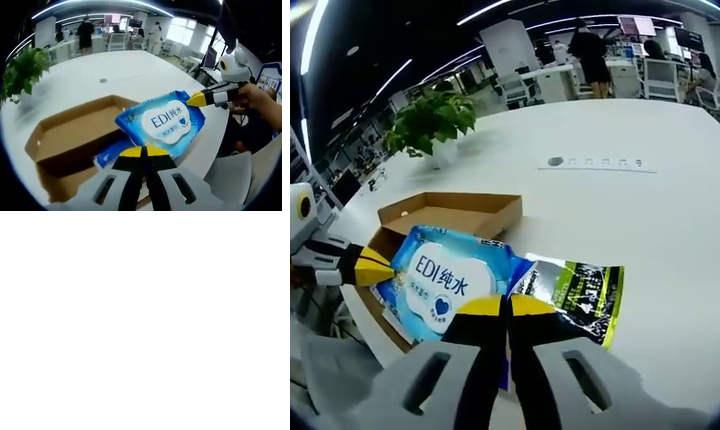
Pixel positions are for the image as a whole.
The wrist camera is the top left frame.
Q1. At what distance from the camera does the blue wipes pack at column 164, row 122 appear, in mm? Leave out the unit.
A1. 154

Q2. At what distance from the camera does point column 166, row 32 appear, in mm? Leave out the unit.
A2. 3888

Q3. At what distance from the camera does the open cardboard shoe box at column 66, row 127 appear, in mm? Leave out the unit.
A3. 205

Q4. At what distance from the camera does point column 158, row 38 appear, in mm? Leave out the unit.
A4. 2925

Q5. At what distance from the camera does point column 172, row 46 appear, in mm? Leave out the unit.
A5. 3879

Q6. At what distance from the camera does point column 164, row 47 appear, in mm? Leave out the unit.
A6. 3882

